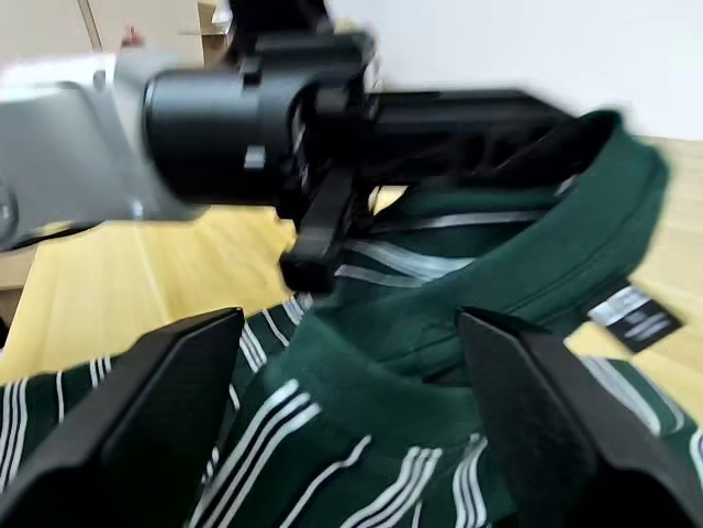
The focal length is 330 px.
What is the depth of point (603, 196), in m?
0.092
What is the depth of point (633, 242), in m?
0.091
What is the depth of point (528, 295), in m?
0.098
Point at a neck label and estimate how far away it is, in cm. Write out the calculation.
Location: (631, 314)
Opposite edges: (608, 298), (660, 339)
Apparent size = √((660 - 608)² + (339 - 298)²) = 66 px
Real size ≈ 1.8 cm
Depth = focal length · real size / apparent size = 330 · 1.8 / 66 = 9.0 cm
